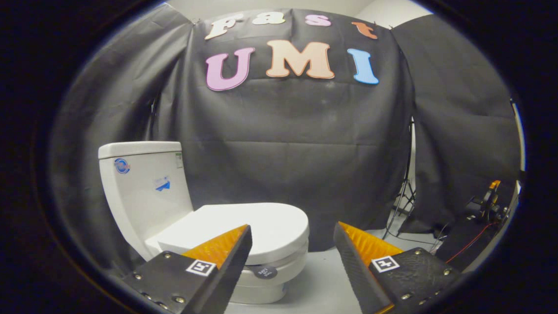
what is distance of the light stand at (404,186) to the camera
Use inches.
31.9 in
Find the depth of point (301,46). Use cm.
74.1 cm
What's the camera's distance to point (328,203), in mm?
779 mm
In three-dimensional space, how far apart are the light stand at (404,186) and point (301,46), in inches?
47.7 in
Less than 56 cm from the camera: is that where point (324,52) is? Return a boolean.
false
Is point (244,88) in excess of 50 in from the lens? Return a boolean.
false
